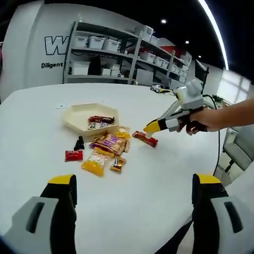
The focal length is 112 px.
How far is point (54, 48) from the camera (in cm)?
148.7
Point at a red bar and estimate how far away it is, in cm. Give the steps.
Location: (145, 139)
Endpoints: (134, 132), (156, 144)
Span in pixels = sqrt((156 - 134)^2 + (144 - 132)^2) = 25 px
True span ≈ 8.2 cm
Distance from the camera = focal length * true span / span in pixels = 112 * 8.2 / 25 = 36.7 cm
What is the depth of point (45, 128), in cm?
28.9
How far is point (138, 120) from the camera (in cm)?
48.8
